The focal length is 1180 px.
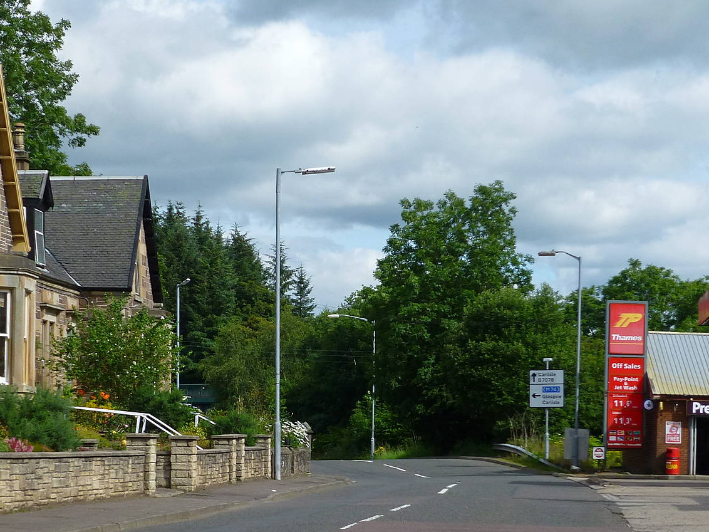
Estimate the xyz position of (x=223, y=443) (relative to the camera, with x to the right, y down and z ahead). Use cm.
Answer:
(-333, 450, 2991)

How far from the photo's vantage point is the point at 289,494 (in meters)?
28.0

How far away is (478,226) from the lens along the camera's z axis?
76.7 meters

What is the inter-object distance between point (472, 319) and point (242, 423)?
39.4 metres

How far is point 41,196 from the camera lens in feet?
108

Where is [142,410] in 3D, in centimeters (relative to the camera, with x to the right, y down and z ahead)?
(-543, 371, 3013)

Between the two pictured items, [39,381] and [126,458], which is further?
[39,381]

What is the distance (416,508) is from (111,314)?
13518 mm

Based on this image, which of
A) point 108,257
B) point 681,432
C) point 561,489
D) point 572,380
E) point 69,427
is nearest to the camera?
point 69,427

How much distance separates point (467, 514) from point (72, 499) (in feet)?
23.1

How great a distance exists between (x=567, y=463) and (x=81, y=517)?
33772mm

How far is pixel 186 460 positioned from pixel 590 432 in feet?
159

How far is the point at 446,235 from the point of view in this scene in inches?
3010

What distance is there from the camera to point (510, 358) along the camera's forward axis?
6993 cm

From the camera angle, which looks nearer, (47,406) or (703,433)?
(47,406)

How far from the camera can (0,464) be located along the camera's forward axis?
1850 cm

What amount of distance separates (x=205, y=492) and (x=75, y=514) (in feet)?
23.8

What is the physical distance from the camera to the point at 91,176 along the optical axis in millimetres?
42936

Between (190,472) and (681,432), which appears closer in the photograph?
(190,472)

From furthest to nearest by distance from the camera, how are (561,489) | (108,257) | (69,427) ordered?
1. (108,257)
2. (561,489)
3. (69,427)

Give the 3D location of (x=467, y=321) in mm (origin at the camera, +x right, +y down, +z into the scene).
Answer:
(6793, 3323, 71610)

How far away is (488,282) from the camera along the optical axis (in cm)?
7527

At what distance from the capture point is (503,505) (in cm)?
2337
